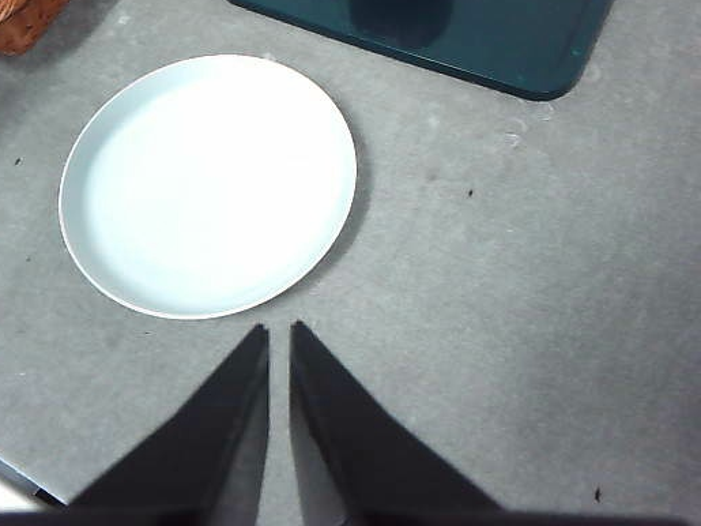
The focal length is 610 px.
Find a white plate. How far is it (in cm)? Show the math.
Position in the image: (208, 181)
Edge pixels: (71, 255), (344, 118)
Size in pixels = √((344 − 71)² + (255 − 118)²) = 305 px
Real size ≈ 18.6 cm
Depth = focal length × real size ÷ size in pixels = 610 × 18.6 ÷ 305 = 37.2 cm
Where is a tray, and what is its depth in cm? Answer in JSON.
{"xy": [508, 21], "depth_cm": 42.0}
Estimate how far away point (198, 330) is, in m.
0.349
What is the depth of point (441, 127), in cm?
39.2
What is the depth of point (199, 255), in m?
0.366
